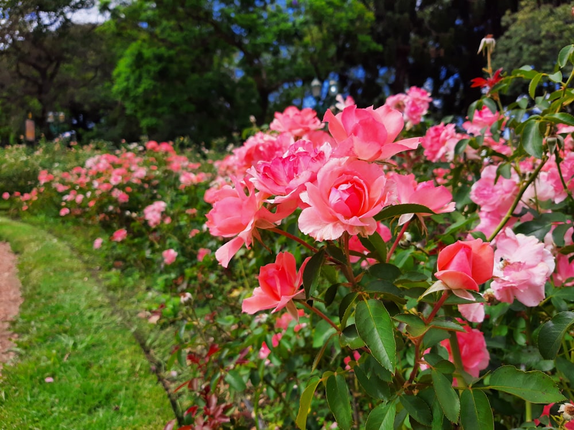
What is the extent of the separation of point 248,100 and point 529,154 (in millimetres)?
15174

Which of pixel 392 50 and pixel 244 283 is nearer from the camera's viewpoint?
pixel 244 283

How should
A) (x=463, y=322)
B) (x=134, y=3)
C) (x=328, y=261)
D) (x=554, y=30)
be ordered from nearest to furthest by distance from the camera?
(x=328, y=261)
(x=463, y=322)
(x=554, y=30)
(x=134, y=3)

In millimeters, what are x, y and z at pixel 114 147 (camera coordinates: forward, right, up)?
(9180, -4167, 1622)

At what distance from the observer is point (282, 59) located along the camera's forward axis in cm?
1431

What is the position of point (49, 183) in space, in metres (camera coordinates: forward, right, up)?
(4.93, -3.09, 0.41)

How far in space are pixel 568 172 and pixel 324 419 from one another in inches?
42.4

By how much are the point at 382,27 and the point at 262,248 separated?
1535cm

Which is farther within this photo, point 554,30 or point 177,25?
point 177,25

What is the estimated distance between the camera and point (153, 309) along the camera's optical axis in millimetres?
1835

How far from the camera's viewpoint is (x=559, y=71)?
27.3 inches

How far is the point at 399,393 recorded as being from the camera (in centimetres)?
47

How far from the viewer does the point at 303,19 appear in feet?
44.8

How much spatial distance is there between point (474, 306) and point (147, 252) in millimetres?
2332

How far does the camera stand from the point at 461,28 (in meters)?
13.1

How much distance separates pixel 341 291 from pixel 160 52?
47.4 ft

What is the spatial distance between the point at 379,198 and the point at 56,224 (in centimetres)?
472

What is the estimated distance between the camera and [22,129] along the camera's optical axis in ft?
25.9

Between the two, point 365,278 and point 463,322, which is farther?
point 463,322

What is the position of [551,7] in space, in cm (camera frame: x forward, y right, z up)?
(527, 367, 288)

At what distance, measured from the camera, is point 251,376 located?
3.34ft

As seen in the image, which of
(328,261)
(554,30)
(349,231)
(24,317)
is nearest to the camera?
(349,231)

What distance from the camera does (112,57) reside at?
43.3ft
